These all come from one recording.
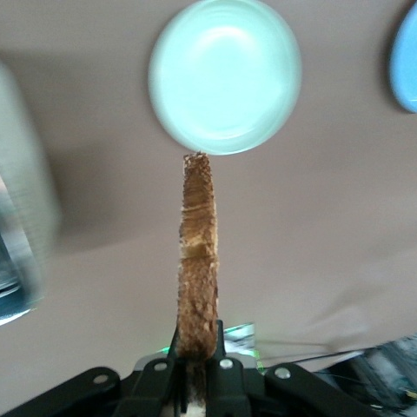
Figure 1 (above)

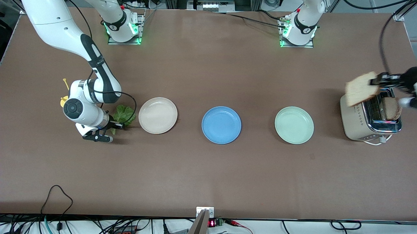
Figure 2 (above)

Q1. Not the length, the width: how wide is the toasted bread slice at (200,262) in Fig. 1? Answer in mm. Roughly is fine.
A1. The width across the toasted bread slice at (200,262) in Fig. 1 works out to 15 mm.

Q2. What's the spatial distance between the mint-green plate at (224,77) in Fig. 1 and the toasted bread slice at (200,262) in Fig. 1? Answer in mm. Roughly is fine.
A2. The distance separating the mint-green plate at (224,77) in Fig. 1 and the toasted bread slice at (200,262) in Fig. 1 is roughly 385 mm.

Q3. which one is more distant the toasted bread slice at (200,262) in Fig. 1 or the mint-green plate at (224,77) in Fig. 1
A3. Comparing the mint-green plate at (224,77) in Fig. 1 and the toasted bread slice at (200,262) in Fig. 1, the more distant object is the mint-green plate.

